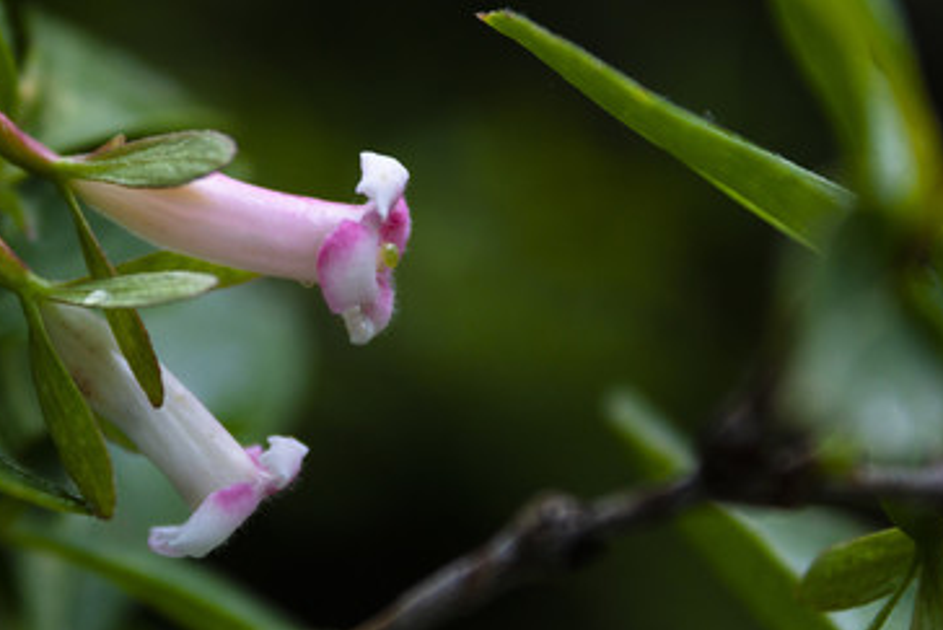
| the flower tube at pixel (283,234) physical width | 0.5 cm |
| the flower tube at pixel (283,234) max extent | 2.1 cm |
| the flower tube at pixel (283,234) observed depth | 14.9 cm |
